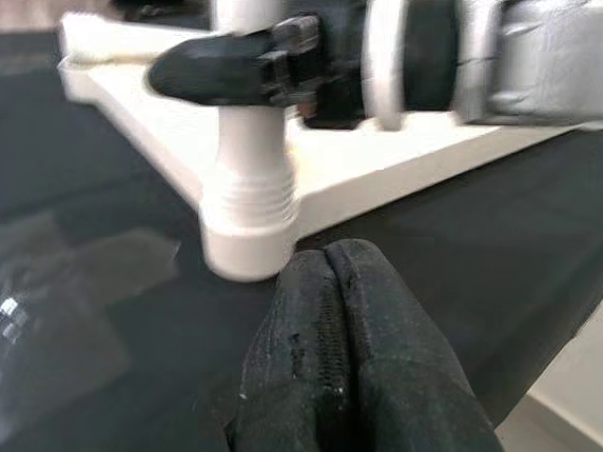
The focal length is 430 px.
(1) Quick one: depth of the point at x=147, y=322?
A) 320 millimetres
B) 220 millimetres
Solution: B
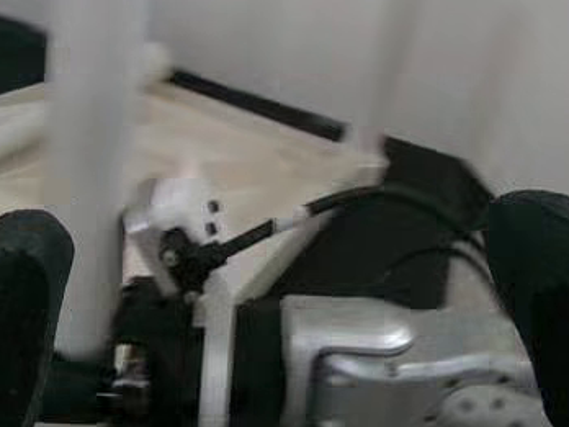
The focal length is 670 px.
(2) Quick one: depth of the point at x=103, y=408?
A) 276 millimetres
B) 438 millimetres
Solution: A
